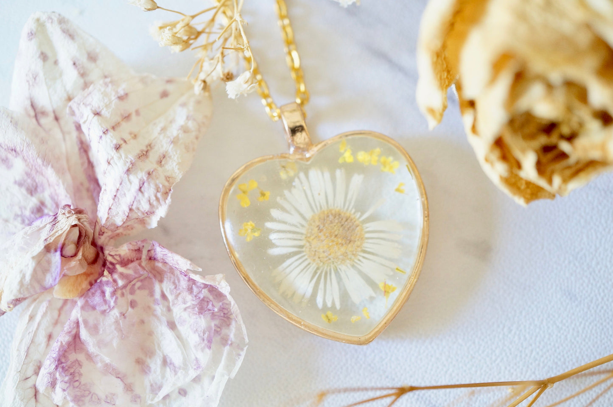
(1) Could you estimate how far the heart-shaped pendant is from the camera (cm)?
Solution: 8 cm
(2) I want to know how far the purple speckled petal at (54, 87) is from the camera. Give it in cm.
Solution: 8 cm
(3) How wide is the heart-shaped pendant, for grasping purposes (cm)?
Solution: 3 cm
